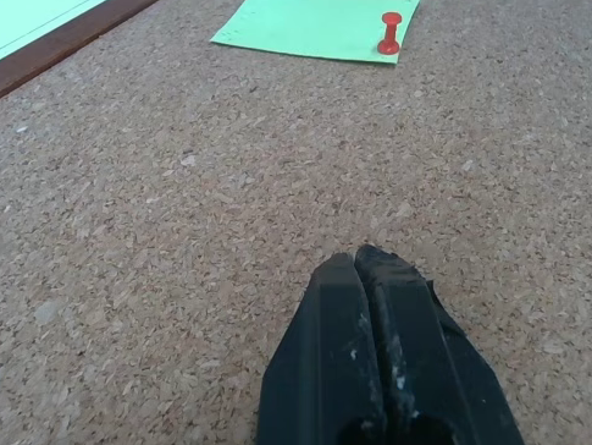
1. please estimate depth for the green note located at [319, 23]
Around 0.189 metres.
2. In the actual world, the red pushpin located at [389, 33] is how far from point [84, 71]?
Around 0.110 metres.
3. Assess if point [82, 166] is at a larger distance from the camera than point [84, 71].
No.
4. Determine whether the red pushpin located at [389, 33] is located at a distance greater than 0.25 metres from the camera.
No.
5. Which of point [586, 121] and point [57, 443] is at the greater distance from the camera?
Point [586, 121].
